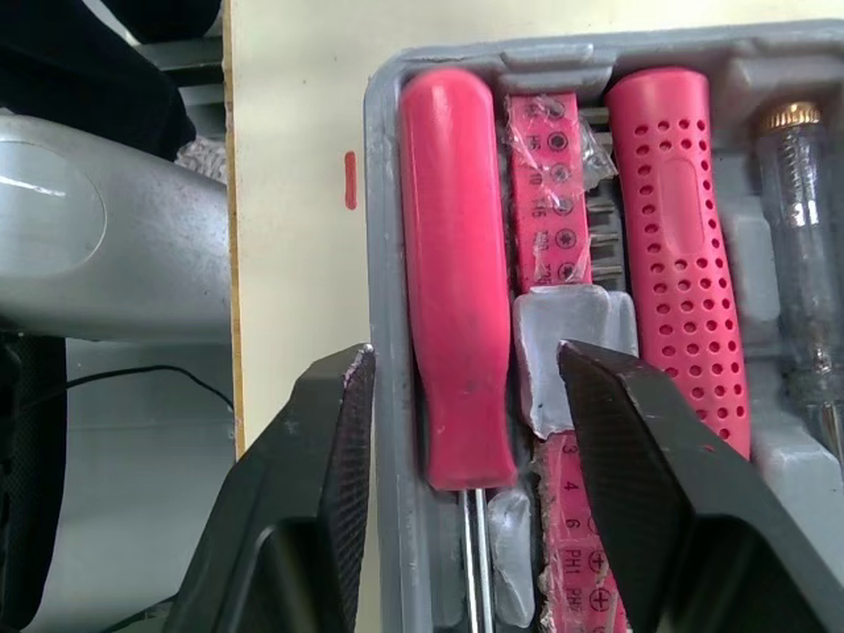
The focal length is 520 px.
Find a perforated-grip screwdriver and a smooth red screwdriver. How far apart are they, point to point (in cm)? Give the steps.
Perforated-grip screwdriver: at (674, 252), depth ~ 11.2 cm
Smooth red screwdriver: at (455, 264), depth ~ 11.1 cm
Offset in the image plane ~ 4.8 cm
Depth offset = 11.2 - 11.1 = 0.1 cm
Straight-line distance = sqrt(offset in the image plane**2 + depth offset**2) = sqrt(4.8**2 + 0.1**2) = 4.8 cm
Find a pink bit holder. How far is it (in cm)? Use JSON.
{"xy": [549, 183], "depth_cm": 11.8}
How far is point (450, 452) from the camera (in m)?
0.11
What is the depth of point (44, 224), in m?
0.20
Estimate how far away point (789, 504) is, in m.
0.11
